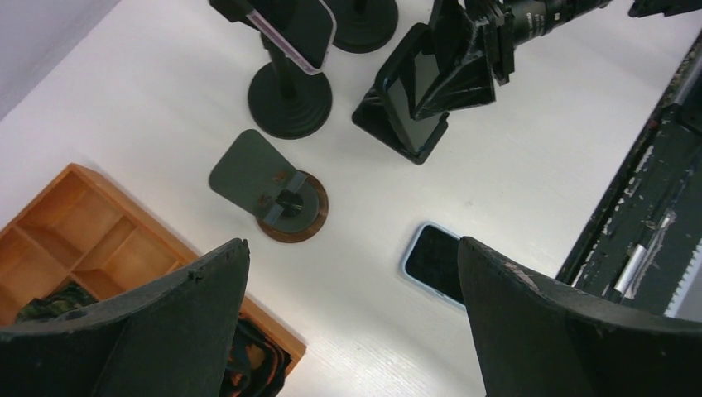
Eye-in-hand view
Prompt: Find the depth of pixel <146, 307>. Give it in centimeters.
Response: 7.8 centimeters

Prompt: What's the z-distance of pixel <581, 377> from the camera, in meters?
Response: 0.066 meters

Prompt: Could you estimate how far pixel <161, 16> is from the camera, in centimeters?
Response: 49.5 centimeters

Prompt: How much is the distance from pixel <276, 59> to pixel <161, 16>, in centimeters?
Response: 24.6 centimeters

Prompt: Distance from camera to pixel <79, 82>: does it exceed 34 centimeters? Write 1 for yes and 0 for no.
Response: 1

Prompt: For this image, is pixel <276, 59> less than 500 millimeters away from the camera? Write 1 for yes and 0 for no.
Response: 1

